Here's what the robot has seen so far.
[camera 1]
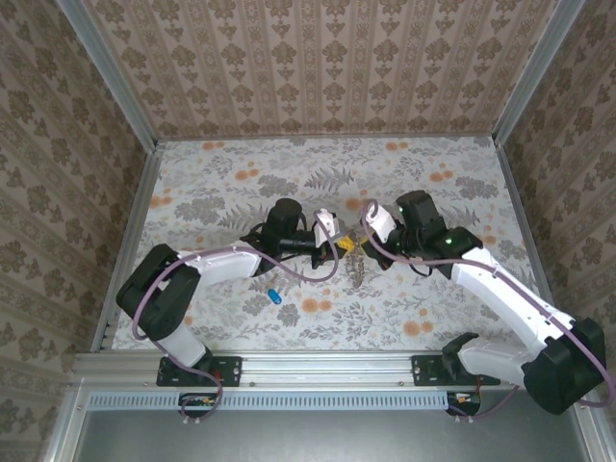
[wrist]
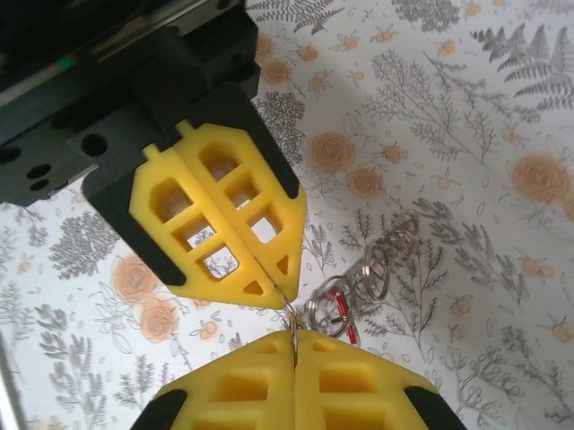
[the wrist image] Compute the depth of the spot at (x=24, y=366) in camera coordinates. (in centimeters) 26.5 centimetres.
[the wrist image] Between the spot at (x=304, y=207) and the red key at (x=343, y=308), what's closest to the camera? Should be the spot at (x=304, y=207).
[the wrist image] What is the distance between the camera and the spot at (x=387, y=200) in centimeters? It's about 28.9 centimetres away.
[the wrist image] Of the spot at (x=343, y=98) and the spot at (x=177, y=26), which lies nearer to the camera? The spot at (x=177, y=26) is closest.
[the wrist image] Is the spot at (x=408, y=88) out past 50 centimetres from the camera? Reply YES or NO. NO
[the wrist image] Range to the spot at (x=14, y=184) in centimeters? Close to 9.9 centimetres.
